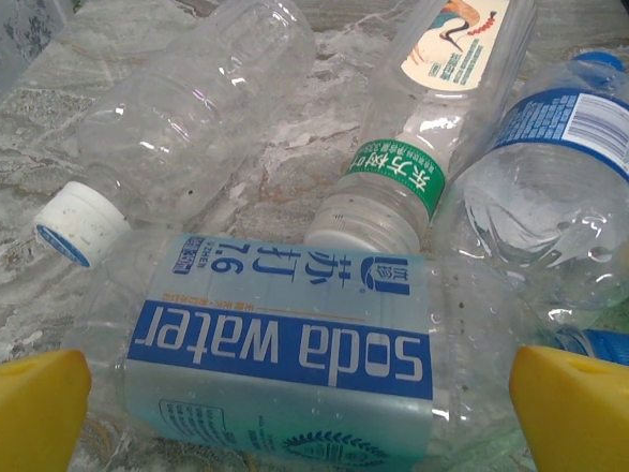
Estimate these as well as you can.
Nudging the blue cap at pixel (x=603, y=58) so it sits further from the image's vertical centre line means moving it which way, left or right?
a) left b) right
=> b)
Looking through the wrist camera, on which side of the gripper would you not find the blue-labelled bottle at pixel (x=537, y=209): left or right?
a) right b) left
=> b)
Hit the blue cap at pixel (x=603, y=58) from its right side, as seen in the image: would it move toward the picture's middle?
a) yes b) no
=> a)
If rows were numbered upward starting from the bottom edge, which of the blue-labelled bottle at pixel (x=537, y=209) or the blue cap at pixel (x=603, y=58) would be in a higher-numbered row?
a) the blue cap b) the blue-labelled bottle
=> a)
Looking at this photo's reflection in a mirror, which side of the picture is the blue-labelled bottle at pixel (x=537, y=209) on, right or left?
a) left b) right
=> a)
